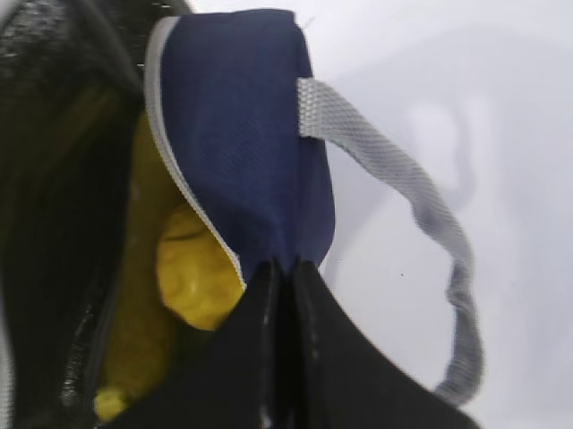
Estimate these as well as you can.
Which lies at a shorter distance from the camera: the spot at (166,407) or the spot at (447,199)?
The spot at (166,407)

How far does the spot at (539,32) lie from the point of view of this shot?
Approx. 368 mm

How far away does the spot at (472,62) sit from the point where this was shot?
Approx. 370 mm

